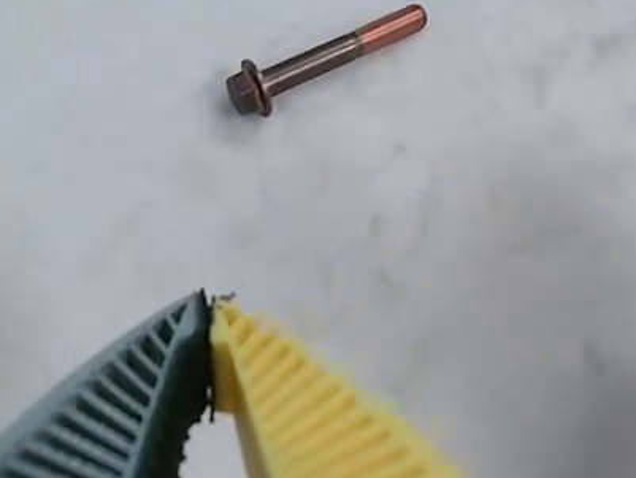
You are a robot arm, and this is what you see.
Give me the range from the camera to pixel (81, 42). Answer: roughly 0.242 metres
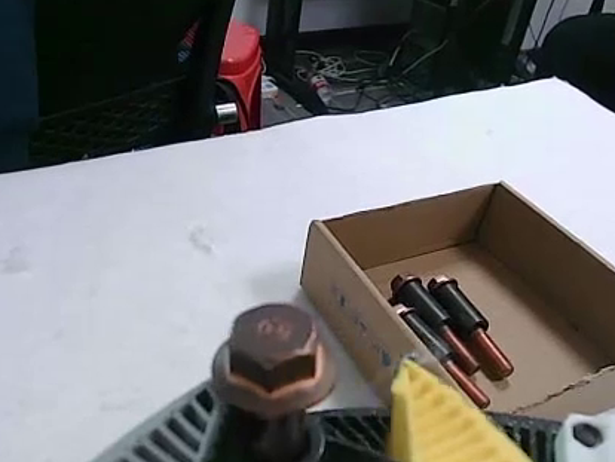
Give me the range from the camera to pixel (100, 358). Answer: roughly 0.402 metres
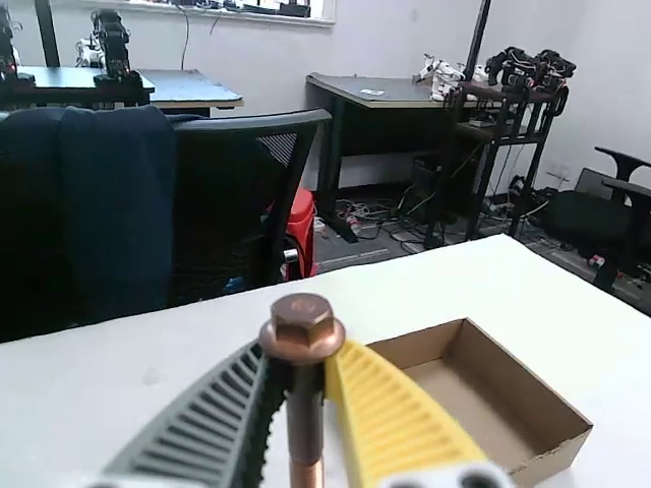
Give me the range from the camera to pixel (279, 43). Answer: roughly 2.414 metres
